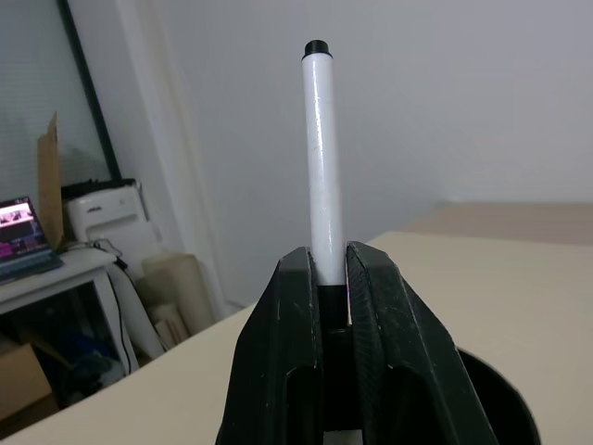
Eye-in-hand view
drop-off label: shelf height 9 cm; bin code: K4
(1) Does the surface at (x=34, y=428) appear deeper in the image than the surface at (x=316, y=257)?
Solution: Yes.
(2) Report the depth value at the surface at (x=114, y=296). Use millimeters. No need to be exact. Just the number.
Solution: 1019
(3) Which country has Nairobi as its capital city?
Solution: Kenya
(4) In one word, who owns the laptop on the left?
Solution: Unknown
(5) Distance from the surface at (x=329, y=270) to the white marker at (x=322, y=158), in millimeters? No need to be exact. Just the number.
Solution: 30
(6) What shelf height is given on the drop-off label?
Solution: The shelf height given is 9 cm.
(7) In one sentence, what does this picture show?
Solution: A black robotic gripper holds a white marker with a black tip upright over a pale tabletop in a room with plain walls.
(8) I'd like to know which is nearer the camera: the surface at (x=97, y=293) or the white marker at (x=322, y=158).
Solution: white marker at (x=322, y=158)
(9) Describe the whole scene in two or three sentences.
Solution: In the foreground, a black gripper grasps a white, pen-like object pointing upward, with a pale tabletop behind it. To the left, a white table holds an open laptop and a white machine, with cardboard and other clutter around it. Plain, light-colored walls fill the background.
